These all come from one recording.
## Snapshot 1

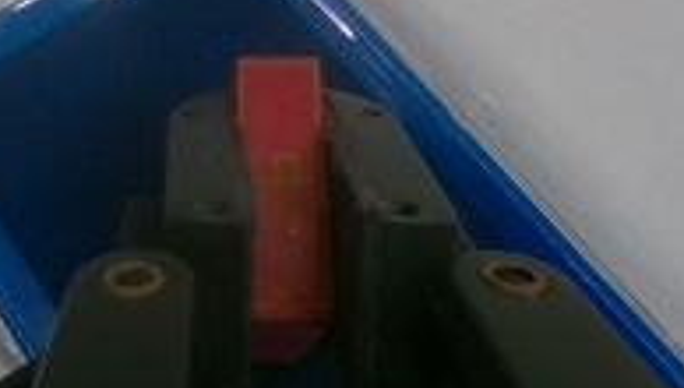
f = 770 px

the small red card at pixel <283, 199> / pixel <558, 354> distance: 3.8 cm
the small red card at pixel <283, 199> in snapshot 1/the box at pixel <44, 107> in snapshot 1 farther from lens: the box
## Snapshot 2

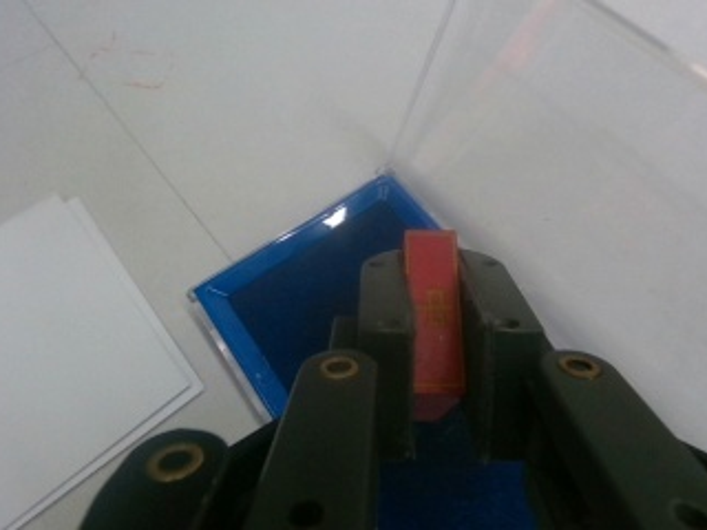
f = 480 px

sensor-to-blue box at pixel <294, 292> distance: 16.3 cm
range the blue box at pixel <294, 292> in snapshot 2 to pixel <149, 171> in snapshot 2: 9.7 cm
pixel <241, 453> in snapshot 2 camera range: 6.4 cm
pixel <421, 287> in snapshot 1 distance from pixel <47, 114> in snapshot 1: 7.9 cm
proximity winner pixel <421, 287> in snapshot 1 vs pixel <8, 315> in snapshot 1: pixel <421, 287> in snapshot 1
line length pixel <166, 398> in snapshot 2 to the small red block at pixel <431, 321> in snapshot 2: 11.1 cm
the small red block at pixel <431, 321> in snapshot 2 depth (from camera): 9.2 cm
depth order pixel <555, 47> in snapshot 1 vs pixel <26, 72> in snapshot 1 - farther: pixel <555, 47> in snapshot 1
